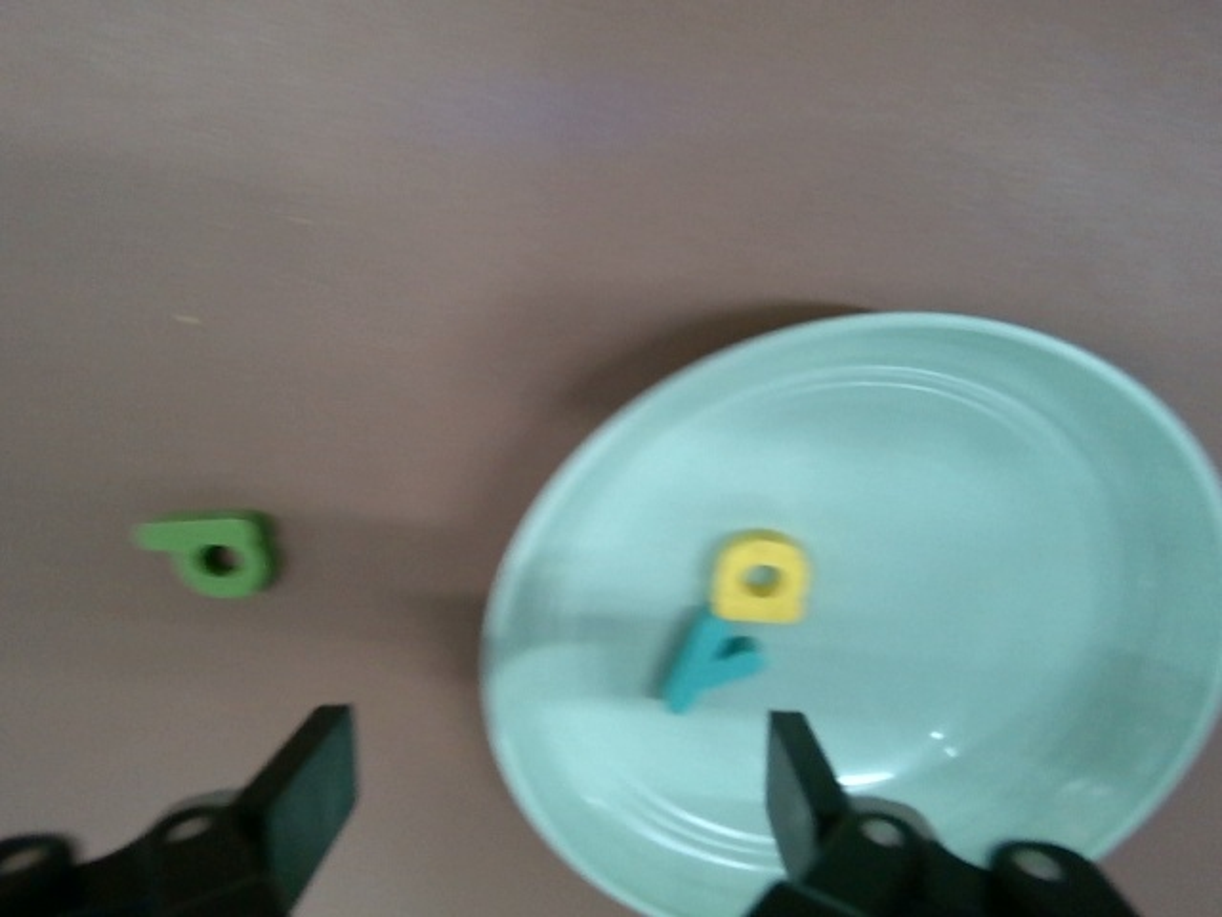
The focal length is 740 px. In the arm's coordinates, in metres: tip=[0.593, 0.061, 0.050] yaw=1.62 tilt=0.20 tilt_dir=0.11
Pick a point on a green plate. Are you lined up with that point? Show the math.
Green plate: at (1070, 459)
Where the gripper would land: (573, 626)
Gap right in the picture ≈ 0.132 m
Gap up in the picture ≈ 0.048 m
Picture right, in the arm's axes = (cos(yaw), sin(yaw)) = (cos(1.62), sin(1.62)) = (-0.049, 0.999)
Picture up, in the arm's axes = (-sin(yaw), cos(yaw)) = (-0.999, -0.049)
Move = gap right × picture right + gap up × picture up = 0.132 × (-0.049, 0.999) + 0.048 × (-0.999, -0.049) = (-0.054, 0.130) m
Target = tip + move = (0.593, 0.061) + (-0.054, 0.130) = (0.539, 0.191) m
Distance to move = √((-0.054)² + 0.130²) = 0.141 m
Lined up (within 0.02 m)? 0.141 ≥ 0.02, so no
